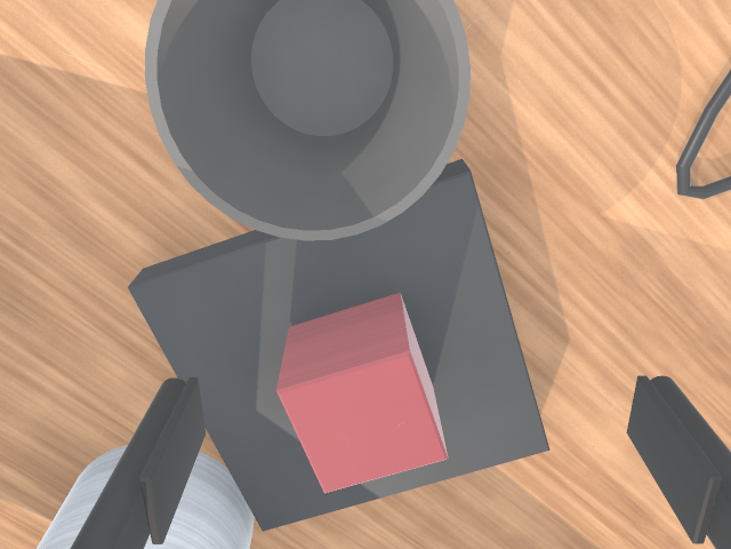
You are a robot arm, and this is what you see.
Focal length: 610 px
(1) From the wrist camera, does the cup at (x=308, y=106) show up left or right of the gripper?
A: left
B: right
Solution: A
(2) State whether the block at (x=360, y=395) appears left or right of the gripper.
A: left
B: right
Solution: A
(3) How far in front of the end effector tip, along its axis, is the box at (x=287, y=284)?
A: 7.0 inches
B: 3.7 inches
Solution: B
